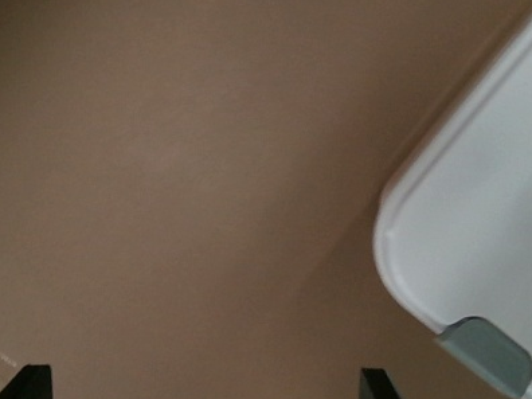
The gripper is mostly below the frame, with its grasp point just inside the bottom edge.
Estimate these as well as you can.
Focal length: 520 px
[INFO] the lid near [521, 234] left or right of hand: Right
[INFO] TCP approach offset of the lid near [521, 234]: 0.17 m
